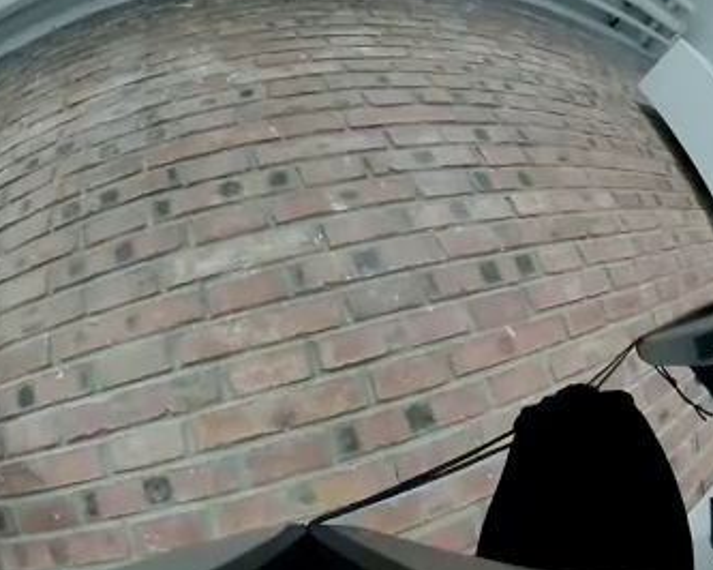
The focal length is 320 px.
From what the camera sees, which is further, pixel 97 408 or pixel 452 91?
pixel 452 91

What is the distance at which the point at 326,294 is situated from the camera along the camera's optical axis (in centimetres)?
45.5

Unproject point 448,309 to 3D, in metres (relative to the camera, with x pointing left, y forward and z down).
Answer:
(-0.137, 0.483, 0.034)

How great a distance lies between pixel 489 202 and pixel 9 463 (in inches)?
35.08

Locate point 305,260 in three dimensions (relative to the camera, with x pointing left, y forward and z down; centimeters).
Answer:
(7.3, 46.9, -3.7)

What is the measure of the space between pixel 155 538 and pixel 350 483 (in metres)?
0.27

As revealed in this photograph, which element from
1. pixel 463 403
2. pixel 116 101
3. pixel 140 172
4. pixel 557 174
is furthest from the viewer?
pixel 557 174

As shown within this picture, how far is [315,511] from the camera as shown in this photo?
0.33m

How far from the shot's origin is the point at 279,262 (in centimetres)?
46.0

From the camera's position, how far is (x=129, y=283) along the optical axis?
40.2 cm

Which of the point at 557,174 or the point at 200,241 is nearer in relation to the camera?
the point at 200,241

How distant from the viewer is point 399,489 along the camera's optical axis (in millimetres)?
364

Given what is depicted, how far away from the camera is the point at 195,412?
0.35 m

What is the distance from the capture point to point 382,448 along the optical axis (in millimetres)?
384

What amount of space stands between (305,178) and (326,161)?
5.4 cm

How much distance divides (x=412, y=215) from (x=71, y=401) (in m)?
0.58

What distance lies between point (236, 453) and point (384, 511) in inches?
8.15

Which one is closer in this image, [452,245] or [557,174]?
[452,245]

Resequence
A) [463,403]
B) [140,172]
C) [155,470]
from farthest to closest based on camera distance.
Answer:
[140,172] → [463,403] → [155,470]

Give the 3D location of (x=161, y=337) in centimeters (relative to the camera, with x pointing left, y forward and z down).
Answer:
(26.0, 38.1, 6.1)

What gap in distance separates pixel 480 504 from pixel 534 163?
663 millimetres

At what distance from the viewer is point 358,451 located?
1.229 feet

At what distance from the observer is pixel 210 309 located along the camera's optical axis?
0.41 meters
